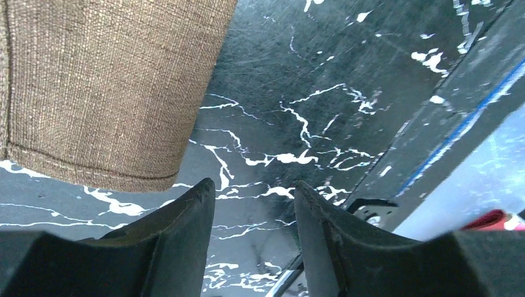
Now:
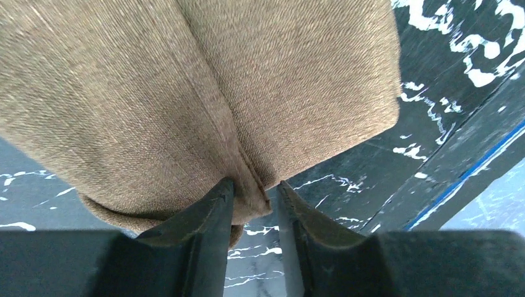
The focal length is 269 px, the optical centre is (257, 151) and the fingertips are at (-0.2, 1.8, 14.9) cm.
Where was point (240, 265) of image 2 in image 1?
[238, 209]
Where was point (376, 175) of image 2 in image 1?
[392, 91]
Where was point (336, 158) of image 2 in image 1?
[348, 58]
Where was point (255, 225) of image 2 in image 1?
[255, 151]
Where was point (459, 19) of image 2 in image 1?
out of view
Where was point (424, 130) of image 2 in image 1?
[447, 30]
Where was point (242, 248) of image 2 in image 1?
[240, 184]
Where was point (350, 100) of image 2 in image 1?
out of view
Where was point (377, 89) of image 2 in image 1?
out of view
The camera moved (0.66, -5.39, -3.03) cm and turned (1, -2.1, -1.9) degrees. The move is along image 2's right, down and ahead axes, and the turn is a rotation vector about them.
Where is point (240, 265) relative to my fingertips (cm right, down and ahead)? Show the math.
In image 1: (238, 209)
Lens distortion: small
Corrected for the turn = (238, 209) rotated by (-1, 2.1, 1.9) degrees = (246, 213)
Shift in y = 213 - 265 = -52 px
Pixels from centre = 213 - 151 = 62 px
Depth = (focal length × move down - pixels from centre × move ahead) / shift = (269 × (-5.39) - 62 × (-3.03)) / (-52) = (-1449.91 - (-187.86)) / (-52) = -1262.05 / (-52) = 24.3 cm
Right of the camera = (x - centre x) × depth / focal length = (240 - 257) × 24.3 / 269 = -1.5 cm
Down from the camera = (y - centre y) × depth / focal length = (265 - 151) × 24.3 / 269 = 10.3 cm
From the fingertips = (right, down, depth) - fingertips = (-1.5, 10.3, 24.3) - (-0.2, 1.8, 14.9) = (-1.3, 8.5, 9.4) cm
Is that point where the fingertips would close? no
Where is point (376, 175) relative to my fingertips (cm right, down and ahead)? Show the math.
In image 1: (392, 91)
Lens distortion: small
Corrected for the turn = (392, 91) rotated by (-1, 2.1, 1.9) degrees = (406, 100)
Shift in y = 100 - 175 = -75 px
Pixels from centre = 100 - 151 = -51 px
Depth = (focal length × move down - pixels from centre × move ahead) / shift = (269 × (-5.39) - (-51) × (-3.03)) / (-75) = (-1449.91 - 154.53) / (-75) = -1604.44 / (-75) = 21.4 cm
Right of the camera = (x - centre x) × depth / focal length = (376 - 257) × 21.4 / 269 = 9.5 cm
Down from the camera = (y - centre y) × depth / focal length = (175 - 151) × 21.4 / 269 = 1.9 cm
From the fingertips = (right, down, depth) - fingertips = (9.5, 1.9, 21.4) - (-0.2, 1.8, 14.9) = (9.7, 0.1, 6.5) cm
Is that point where the fingertips would close? no
